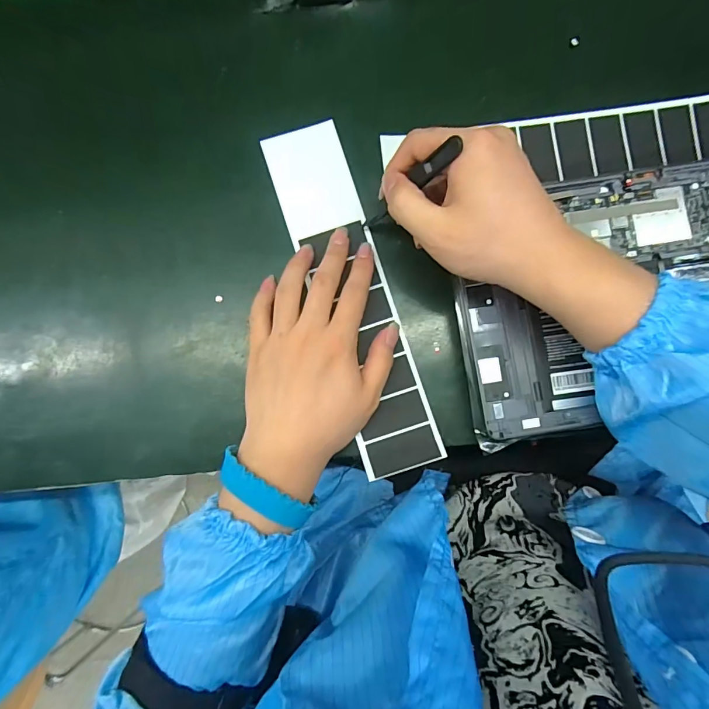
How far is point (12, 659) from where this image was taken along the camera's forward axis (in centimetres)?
52.0

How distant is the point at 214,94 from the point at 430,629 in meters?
0.389

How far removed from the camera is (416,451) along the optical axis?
309 mm

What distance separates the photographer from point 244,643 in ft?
0.868

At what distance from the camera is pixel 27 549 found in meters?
0.529

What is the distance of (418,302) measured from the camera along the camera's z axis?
1.056ft

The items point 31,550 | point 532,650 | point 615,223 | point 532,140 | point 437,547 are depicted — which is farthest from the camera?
point 31,550

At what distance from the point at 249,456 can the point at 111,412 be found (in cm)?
12.8

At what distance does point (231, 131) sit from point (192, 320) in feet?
0.494

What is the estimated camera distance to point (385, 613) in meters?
0.238

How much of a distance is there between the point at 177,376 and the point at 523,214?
0.835 ft

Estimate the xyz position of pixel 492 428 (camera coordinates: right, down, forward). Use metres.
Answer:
(0.092, 0.050, 0.284)

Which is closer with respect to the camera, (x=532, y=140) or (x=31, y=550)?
(x=532, y=140)

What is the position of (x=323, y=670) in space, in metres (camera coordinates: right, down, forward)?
(-0.015, 0.156, 0.210)

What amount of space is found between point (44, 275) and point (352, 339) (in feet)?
0.791

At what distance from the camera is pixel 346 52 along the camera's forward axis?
1.111 ft

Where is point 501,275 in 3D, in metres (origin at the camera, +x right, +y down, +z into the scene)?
(0.082, -0.044, 0.239)

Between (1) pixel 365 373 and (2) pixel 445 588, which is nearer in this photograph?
(2) pixel 445 588

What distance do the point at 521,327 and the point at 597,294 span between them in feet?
0.224

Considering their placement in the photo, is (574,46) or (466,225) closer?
(466,225)

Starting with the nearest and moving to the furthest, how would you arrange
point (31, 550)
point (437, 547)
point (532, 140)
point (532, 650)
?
point (532, 650) → point (437, 547) → point (532, 140) → point (31, 550)

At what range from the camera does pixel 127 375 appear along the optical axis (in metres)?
0.319

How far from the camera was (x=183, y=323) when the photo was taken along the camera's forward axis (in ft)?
1.052
